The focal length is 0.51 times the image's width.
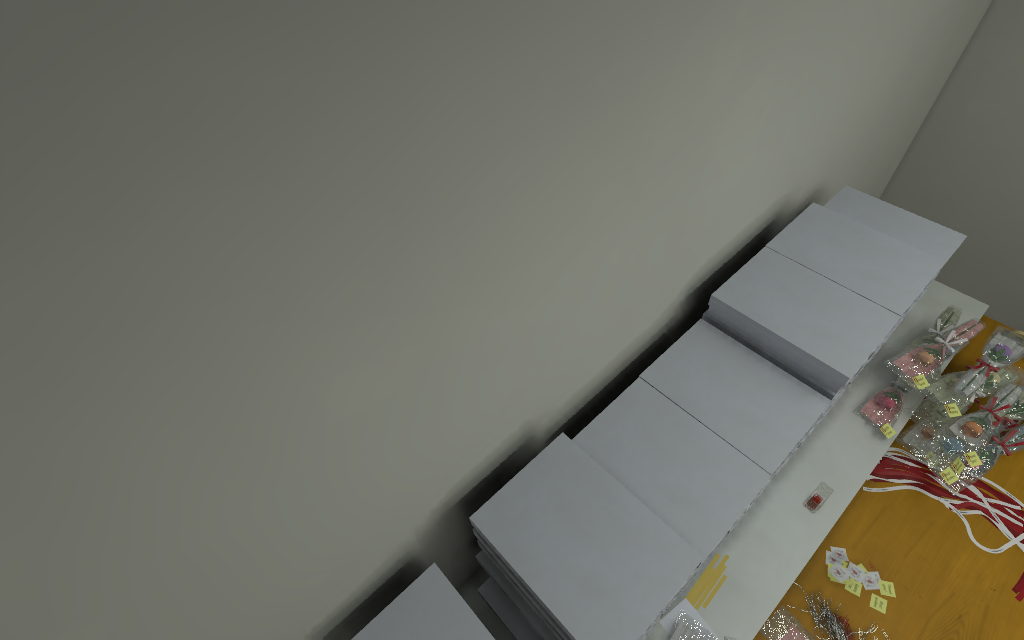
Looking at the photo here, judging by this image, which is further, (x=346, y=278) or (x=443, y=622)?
(x=443, y=622)

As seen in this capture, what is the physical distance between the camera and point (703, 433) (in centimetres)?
129.1

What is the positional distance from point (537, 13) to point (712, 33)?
0.43 meters

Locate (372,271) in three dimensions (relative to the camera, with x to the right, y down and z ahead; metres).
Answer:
(-0.172, -0.060, 0.658)

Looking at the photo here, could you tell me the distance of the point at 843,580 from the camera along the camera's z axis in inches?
62.20

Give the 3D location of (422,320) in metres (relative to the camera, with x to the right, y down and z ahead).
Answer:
(-0.131, 0.001, 0.778)

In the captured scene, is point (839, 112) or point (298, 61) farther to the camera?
point (839, 112)

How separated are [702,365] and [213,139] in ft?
4.12

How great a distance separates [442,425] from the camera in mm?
989

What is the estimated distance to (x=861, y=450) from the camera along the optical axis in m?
1.78

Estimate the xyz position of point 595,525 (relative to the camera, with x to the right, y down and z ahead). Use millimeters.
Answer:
(171, 421, 1092)

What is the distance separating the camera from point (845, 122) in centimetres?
169.8

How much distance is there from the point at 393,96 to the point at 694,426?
1066 mm

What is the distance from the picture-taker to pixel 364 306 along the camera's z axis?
68.2cm

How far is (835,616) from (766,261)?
1.04 m

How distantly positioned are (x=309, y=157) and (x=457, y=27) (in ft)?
0.67

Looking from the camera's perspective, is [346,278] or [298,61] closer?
[298,61]

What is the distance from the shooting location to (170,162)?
0.44 m

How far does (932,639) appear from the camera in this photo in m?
1.48

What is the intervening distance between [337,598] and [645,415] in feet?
2.63

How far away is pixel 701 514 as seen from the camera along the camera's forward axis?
117.0 centimetres

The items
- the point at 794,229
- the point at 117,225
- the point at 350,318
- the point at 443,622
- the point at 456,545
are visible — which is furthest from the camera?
the point at 794,229

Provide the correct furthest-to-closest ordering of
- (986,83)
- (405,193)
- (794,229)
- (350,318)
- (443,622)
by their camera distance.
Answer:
(986,83), (794,229), (443,622), (350,318), (405,193)
